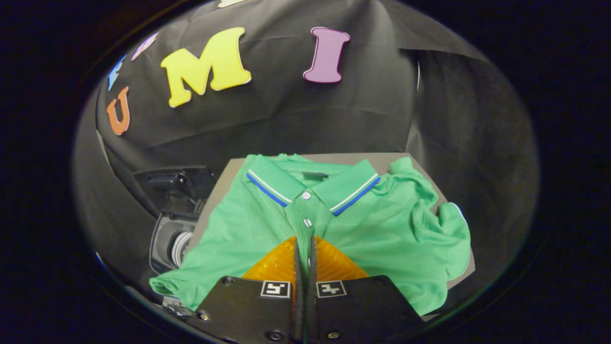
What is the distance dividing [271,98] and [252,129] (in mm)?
162

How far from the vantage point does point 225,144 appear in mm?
614

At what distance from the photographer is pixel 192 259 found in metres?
0.109

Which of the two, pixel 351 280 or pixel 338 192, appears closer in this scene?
pixel 351 280

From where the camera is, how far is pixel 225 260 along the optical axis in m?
0.114

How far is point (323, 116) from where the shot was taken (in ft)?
1.915

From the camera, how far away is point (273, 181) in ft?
0.628

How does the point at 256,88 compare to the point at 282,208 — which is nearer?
the point at 282,208

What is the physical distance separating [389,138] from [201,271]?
30.24 inches

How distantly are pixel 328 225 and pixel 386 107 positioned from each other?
0.595m

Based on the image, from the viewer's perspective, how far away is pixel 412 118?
50.7cm

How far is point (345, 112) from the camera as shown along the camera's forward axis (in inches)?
22.54

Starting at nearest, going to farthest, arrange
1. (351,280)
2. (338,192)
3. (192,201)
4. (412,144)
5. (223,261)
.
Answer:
(351,280), (223,261), (338,192), (192,201), (412,144)

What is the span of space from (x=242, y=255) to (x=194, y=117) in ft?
2.133

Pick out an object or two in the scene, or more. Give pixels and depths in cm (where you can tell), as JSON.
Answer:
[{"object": "washing machine", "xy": [173, 242]}, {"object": "grey board", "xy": [225, 181], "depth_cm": 26.1}, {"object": "green polo shirt", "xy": [382, 228], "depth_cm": 14.1}]

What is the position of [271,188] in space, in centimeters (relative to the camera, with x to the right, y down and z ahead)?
(-4.0, 2.2, 18.5)

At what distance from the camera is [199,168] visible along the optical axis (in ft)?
1.053

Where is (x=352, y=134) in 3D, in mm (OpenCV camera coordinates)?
(201, -185, 640)
